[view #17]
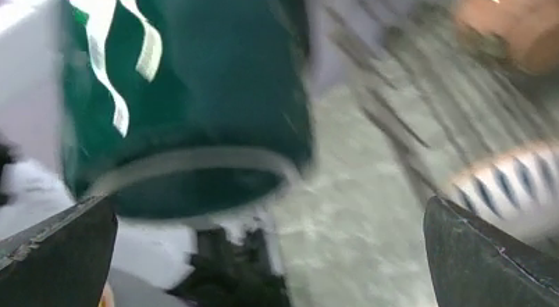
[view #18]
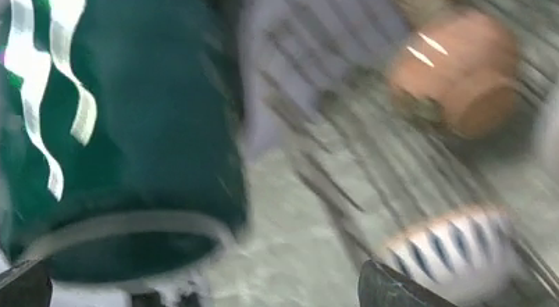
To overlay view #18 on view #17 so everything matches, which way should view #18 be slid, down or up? up
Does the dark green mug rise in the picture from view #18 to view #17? yes
